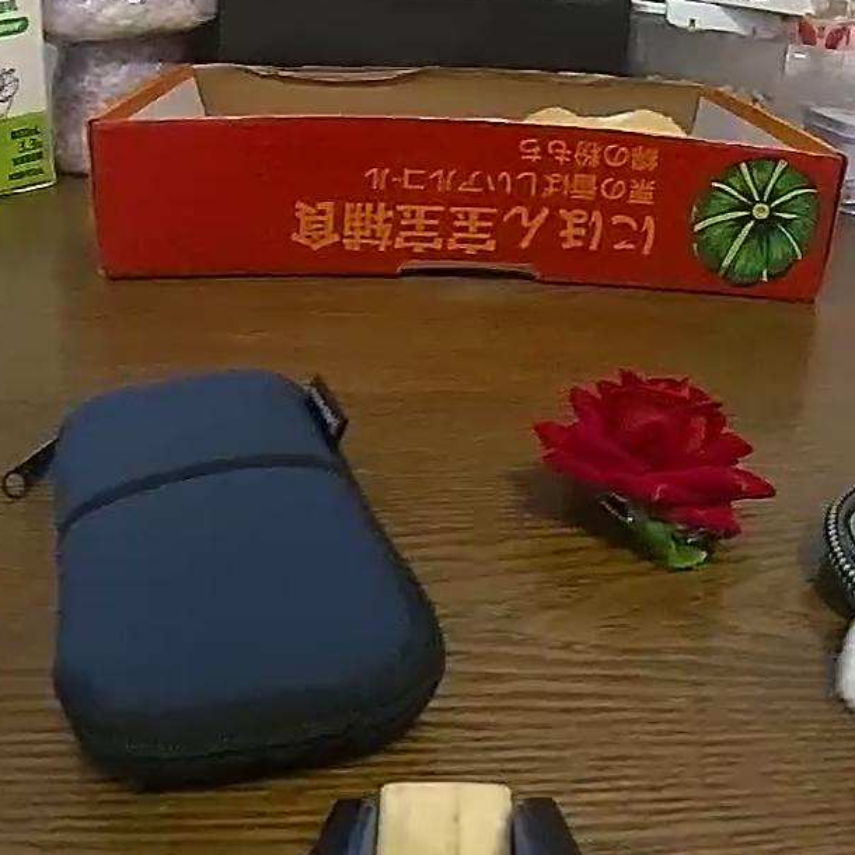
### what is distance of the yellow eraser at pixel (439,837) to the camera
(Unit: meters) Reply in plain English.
The camera sees the yellow eraser at pixel (439,837) at a depth of 0.136 m.

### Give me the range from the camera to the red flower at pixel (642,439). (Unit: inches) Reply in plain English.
The distance between the lens and the red flower at pixel (642,439) is 10.1 in.

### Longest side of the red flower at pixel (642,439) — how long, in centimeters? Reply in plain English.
Measured end to end, the red flower at pixel (642,439) is approximately 5.8 cm.

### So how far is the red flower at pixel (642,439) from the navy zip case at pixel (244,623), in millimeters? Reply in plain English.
The real-world distance between the red flower at pixel (642,439) and the navy zip case at pixel (244,623) is approximately 116 mm.

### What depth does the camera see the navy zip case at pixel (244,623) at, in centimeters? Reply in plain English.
The navy zip case at pixel (244,623) has a depth from the camera of 18.9 cm.

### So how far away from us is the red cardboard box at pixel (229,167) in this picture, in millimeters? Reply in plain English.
From the lens, the red cardboard box at pixel (229,167) is about 406 mm away.

